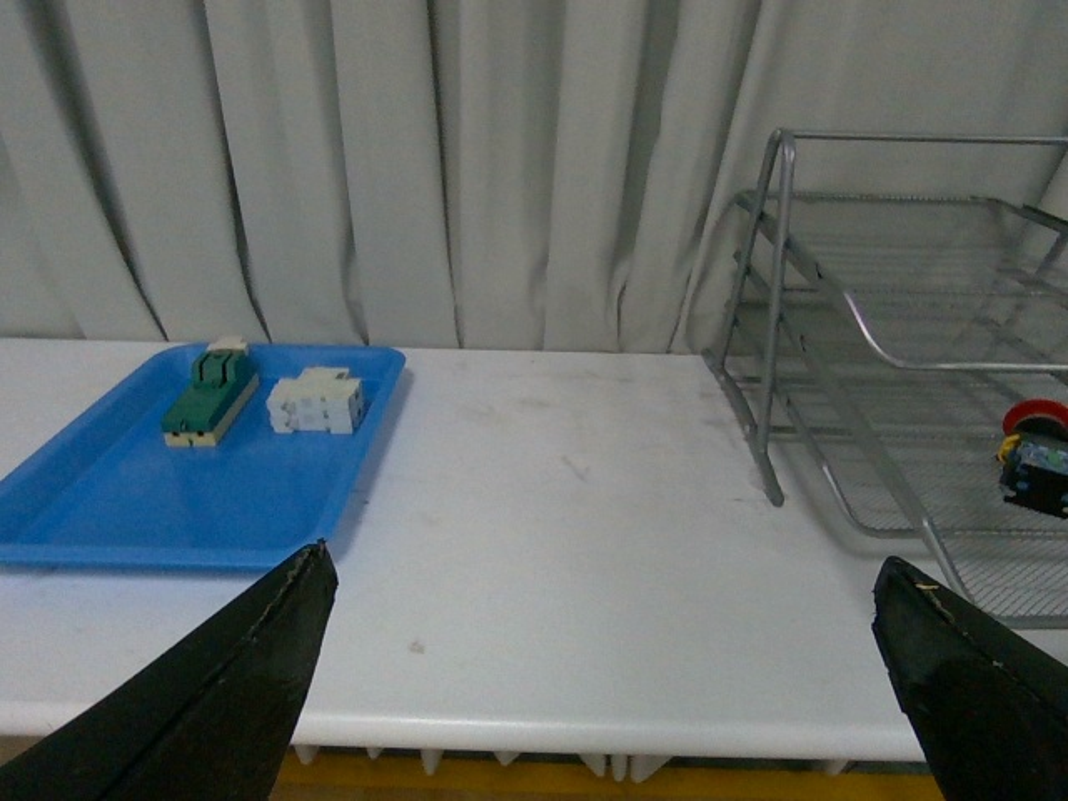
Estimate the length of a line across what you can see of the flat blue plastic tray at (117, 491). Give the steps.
Real size ≈ 26.0 cm
Edge pixels: (34, 454), (365, 460)
Size in pixels = √((365 − 34)² + (460 − 454)²) = 331 px
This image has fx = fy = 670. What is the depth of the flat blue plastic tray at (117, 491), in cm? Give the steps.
Distance = focal length × real size ÷ size in pixels = 670 × 26.0 ÷ 331 = 52.6 cm
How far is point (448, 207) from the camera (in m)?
0.667
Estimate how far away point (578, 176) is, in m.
0.630
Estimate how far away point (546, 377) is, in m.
0.710
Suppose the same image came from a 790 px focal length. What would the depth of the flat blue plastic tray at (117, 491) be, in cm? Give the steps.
Distance = focal length × real size ÷ size in pixels = 790 × 26.0 ÷ 331 = 62.1 cm
